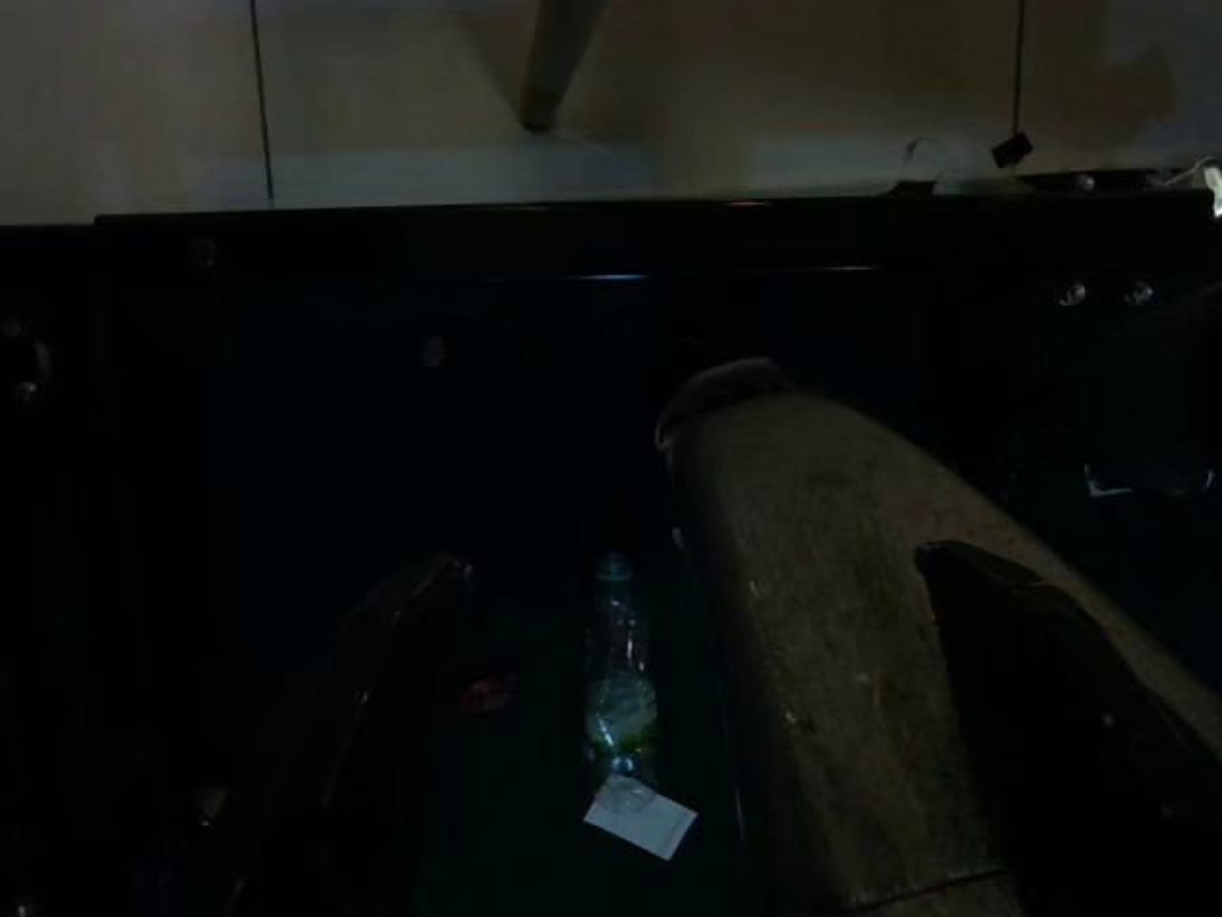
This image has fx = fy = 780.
| true-size winner the bottle at (x=621, y=702) vs the small white scrap at (x=655, y=822) | The bottle |
| the small white scrap at (x=655, y=822) to the bottle at (x=621, y=702) dist | 0.092m |
| true width of the bottle at (x=621, y=702) | 0.042m |
